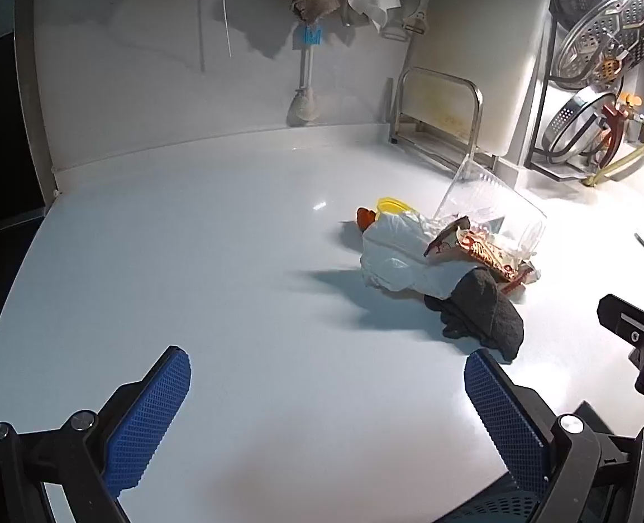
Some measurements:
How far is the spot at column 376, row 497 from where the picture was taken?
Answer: Approx. 6.3 inches
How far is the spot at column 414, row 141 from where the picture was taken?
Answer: Approx. 24.4 inches
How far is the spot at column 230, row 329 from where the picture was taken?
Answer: Approx. 10.3 inches
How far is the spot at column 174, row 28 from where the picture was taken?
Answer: Approx. 16.1 inches
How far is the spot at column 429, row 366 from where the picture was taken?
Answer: Approx. 9.4 inches
